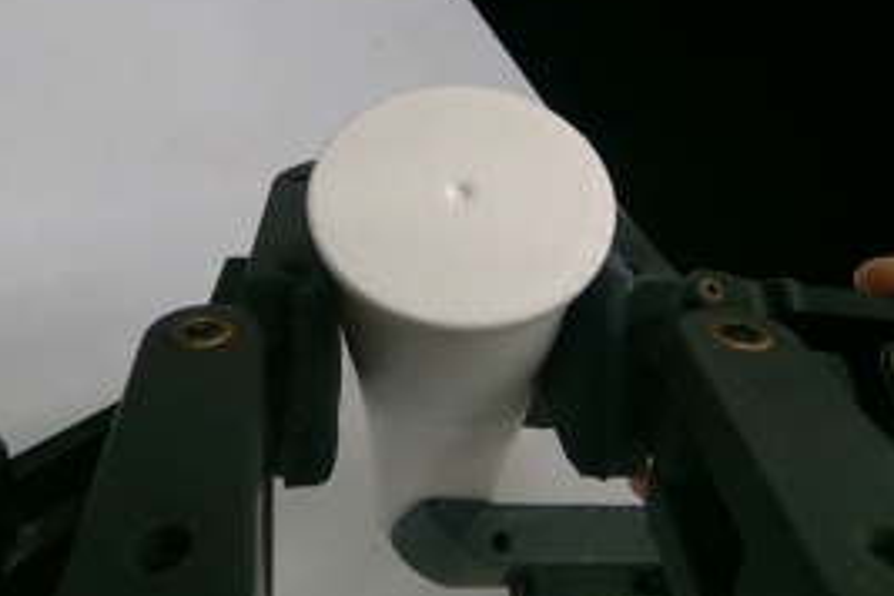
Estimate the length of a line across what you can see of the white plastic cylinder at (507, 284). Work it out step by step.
Actual size ≈ 3.0 cm
Endpoints: (343, 323), (601, 262)
Size in pixels = sqrt((601 - 343)^2 + (323 - 262)^2) = 265 px
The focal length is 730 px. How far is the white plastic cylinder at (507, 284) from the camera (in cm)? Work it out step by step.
Depth = focal length * actual size / size in pixels = 730 * 3.0 / 265 = 8.3 cm
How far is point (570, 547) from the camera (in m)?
0.12
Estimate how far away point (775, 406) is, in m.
0.06
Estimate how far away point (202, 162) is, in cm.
27.7
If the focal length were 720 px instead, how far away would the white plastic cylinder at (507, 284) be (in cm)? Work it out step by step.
Depth = focal length * actual size / size in pixels = 720 * 3.0 / 265 = 8.2 cm
